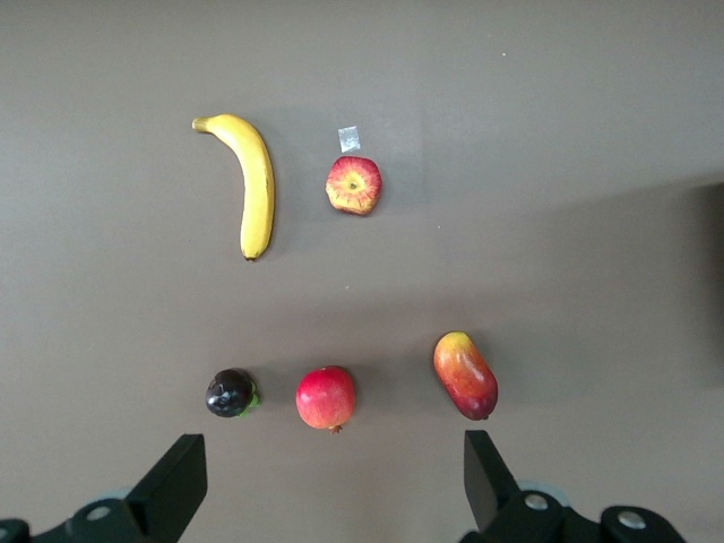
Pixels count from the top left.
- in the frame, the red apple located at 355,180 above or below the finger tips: above
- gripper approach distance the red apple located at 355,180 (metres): 0.365
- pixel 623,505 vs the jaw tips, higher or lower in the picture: lower
